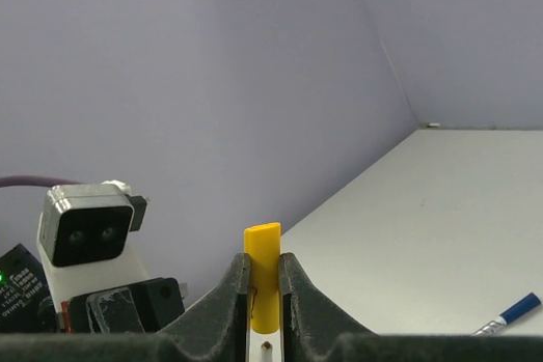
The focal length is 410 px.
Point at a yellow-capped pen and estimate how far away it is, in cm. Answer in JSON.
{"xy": [263, 238], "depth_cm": 13.9}
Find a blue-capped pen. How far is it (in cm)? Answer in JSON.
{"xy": [530, 301], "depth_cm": 39.1}
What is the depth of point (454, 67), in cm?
75.1
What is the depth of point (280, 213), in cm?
84.4
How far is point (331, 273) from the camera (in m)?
0.626
